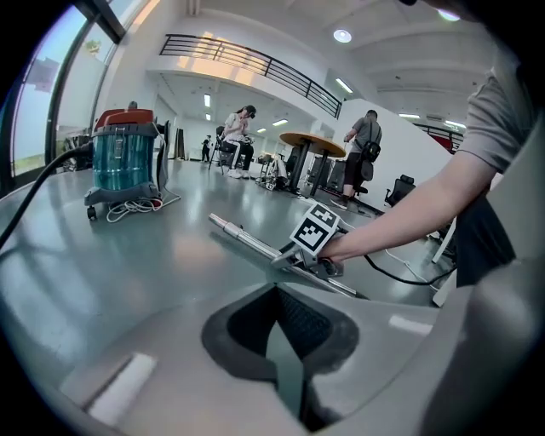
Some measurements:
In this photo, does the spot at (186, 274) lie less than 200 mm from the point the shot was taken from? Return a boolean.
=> false
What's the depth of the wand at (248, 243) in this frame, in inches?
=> I'd estimate 15.8 in.
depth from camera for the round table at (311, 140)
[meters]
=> The round table at (311, 140) sits about 1.458 m away.
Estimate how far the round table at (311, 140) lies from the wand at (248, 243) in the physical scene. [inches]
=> Best guess: 62.6 in.
